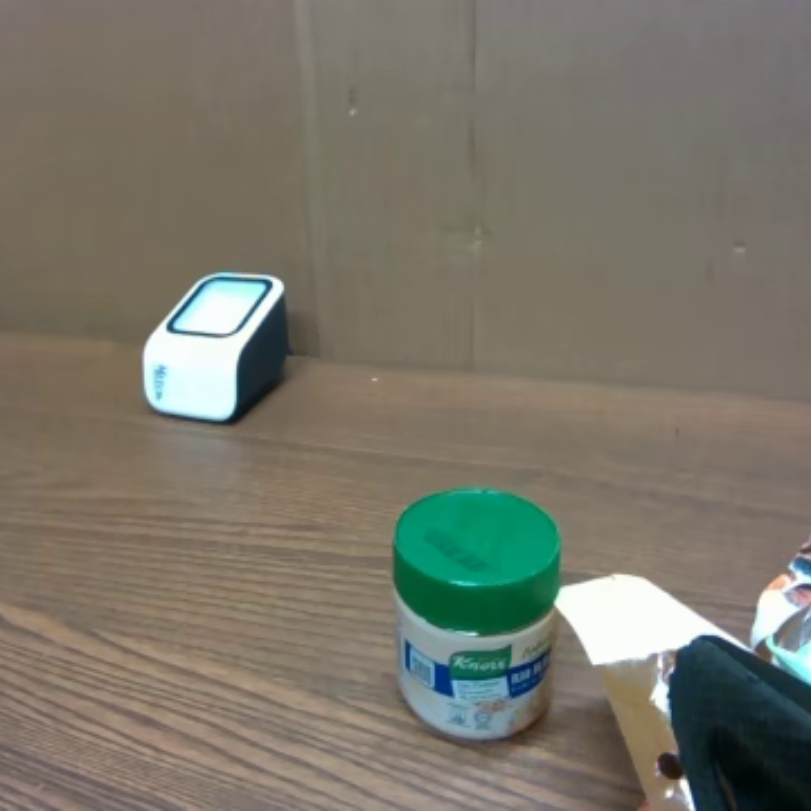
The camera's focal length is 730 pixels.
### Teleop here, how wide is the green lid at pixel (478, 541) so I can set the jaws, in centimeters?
roughly 6 centimeters

